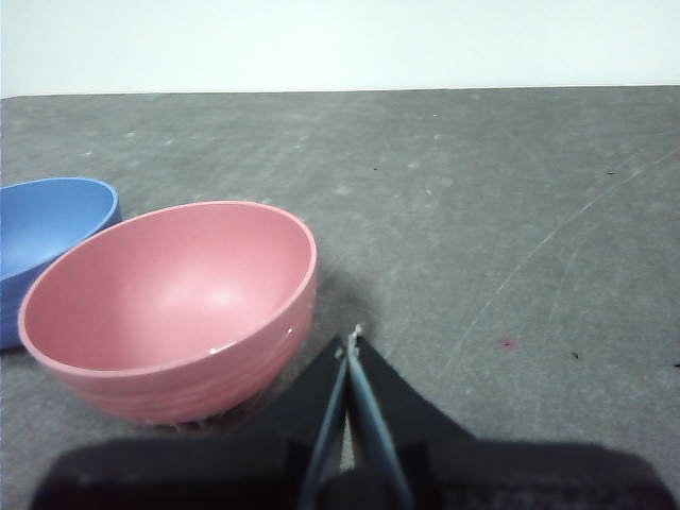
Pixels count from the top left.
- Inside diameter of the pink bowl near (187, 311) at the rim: 14.7 centimeters
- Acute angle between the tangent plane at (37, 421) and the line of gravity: 90°
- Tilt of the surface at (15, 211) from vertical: 19°
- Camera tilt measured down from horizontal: 34°
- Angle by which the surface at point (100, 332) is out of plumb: 36°
